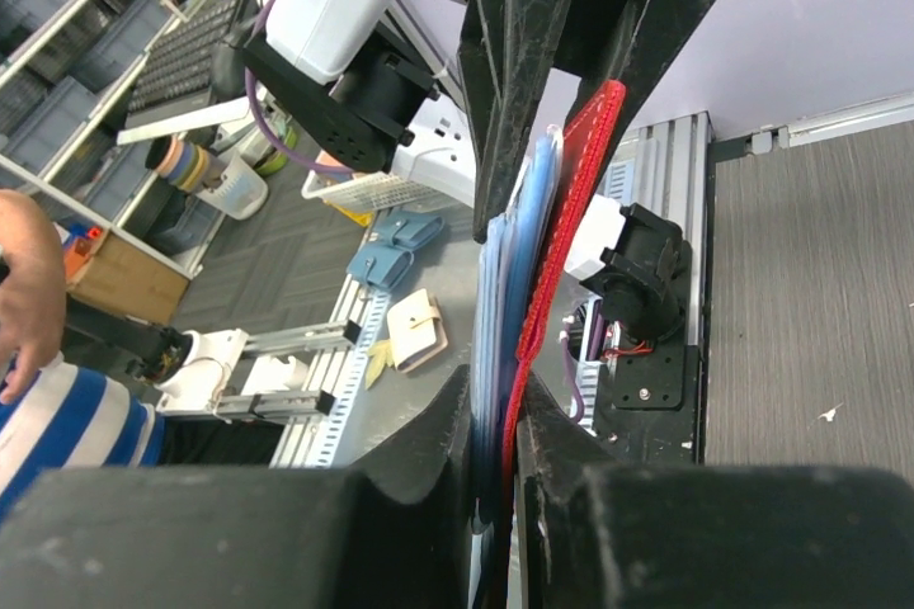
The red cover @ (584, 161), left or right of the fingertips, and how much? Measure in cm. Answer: right: 1.9
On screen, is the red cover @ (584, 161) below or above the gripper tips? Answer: above
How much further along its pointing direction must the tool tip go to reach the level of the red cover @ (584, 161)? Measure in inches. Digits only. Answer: 0.4
